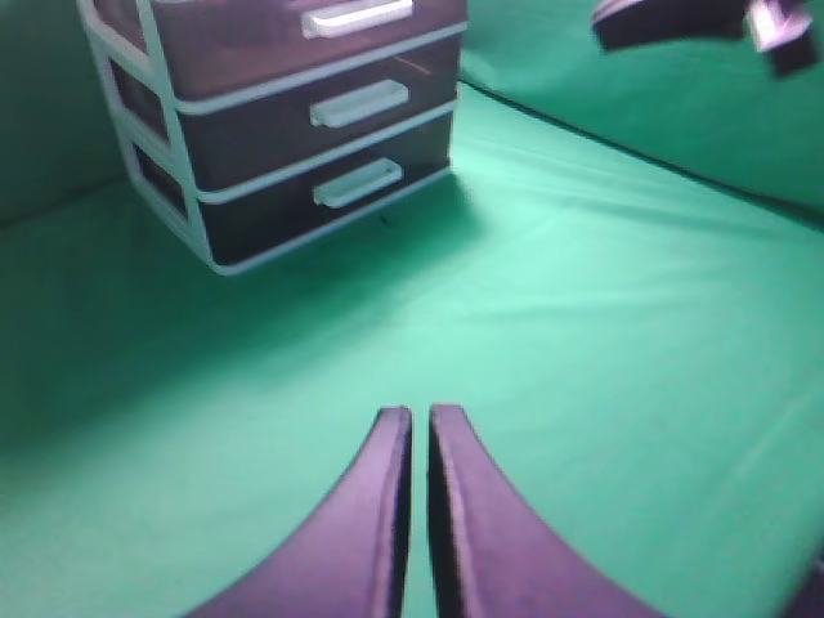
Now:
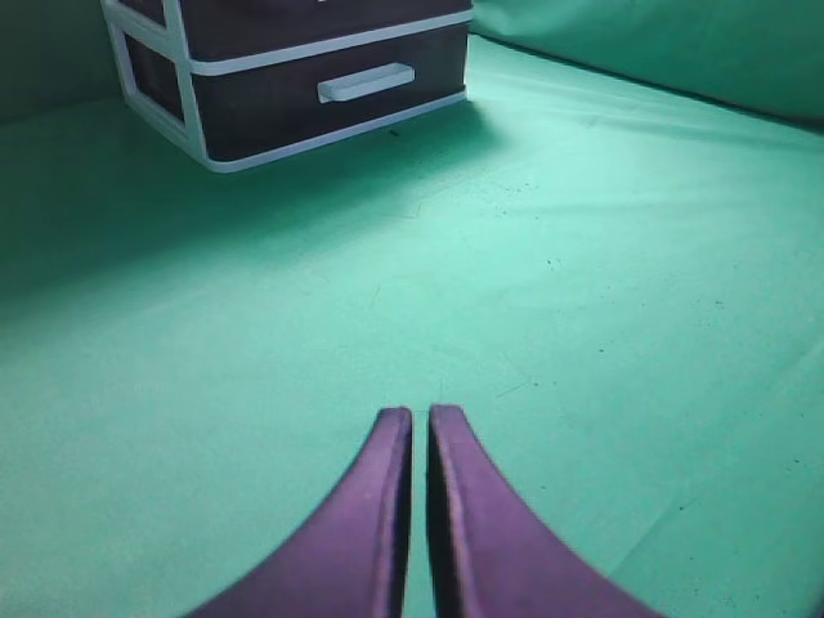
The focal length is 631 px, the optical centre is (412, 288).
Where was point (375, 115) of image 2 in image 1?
[366, 202]
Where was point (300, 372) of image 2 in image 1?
[299, 510]
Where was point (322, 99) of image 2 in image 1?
[317, 202]
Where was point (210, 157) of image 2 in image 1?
[214, 261]
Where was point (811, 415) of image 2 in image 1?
[728, 549]
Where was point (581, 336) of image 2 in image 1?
[540, 465]
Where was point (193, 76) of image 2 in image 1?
[199, 201]
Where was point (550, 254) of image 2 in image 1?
[520, 369]
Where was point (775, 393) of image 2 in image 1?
[701, 526]
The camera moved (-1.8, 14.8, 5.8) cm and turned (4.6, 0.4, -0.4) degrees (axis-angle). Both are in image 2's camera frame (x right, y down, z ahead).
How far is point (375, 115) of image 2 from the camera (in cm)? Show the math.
In image 1: (366, 202)
Lens distortion: small
Without the rotation = (366, 202) rotated by (-4.6, -0.4, 0.4) degrees = (362, 253)
Parallax in y = 253 - 115 = 138 px
Pixels from centre = 253 - 288 = -35 px
Depth = (focal length × move down - pixels from centre × move ahead) / parallax = (631 × 14.8 - (-35) × 5.8) / 138 = (9338.8 - (-203)) / 138 = 9541.8 / 138 = 69.1 cm
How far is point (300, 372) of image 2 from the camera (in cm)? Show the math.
In image 1: (299, 510)
Lens distortion: small
Without the rotation = (299, 510) rotated by (-4.6, -0.4, 0.4) degrees = (289, 568)
Parallax in y = 568 - 372 = 196 px
Pixels from centre = 568 - 288 = 280 px
Depth = (focal length × move down - pixels from centre × move ahead) / parallax = (631 × 14.8 - 280 × 5.8) / 196 = (9338.8 - 1624) / 196 = 7714.8 / 196 = 39.4 cm
